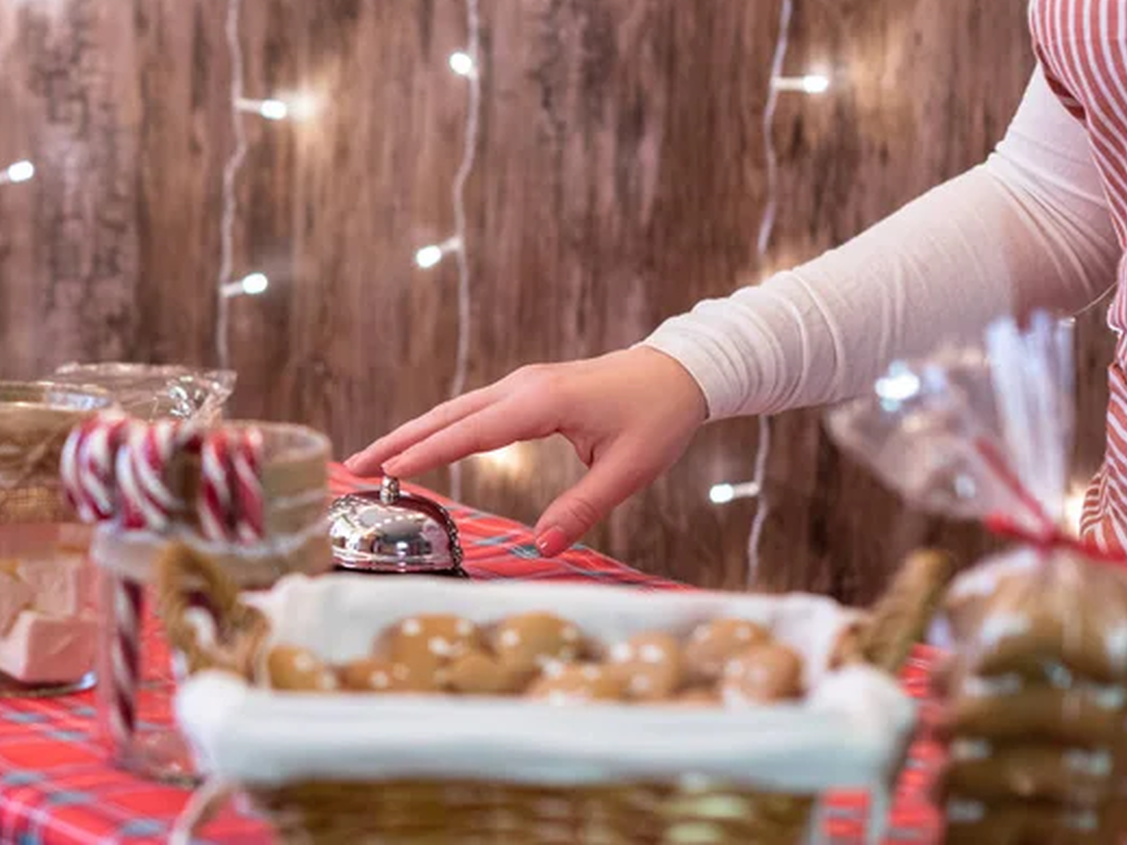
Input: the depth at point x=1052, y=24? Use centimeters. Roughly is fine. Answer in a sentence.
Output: I'd say 133 cm.
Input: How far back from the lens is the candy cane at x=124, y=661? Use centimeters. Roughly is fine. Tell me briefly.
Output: Approximately 103 cm.
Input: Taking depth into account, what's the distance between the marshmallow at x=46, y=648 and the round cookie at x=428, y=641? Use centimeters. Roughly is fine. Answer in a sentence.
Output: That's roughly 24 cm.
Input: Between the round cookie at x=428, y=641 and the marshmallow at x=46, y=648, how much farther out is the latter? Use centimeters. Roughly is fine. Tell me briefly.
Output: 16 cm farther.
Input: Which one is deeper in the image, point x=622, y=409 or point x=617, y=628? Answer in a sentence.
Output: Point x=622, y=409 is further away.
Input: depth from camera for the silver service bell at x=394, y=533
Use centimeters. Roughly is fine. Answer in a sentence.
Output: The silver service bell at x=394, y=533 sits about 136 cm away.
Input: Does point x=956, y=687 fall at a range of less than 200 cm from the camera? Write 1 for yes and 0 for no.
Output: 1
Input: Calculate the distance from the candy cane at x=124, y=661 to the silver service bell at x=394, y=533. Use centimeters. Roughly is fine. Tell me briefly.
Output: Close to 35 cm.
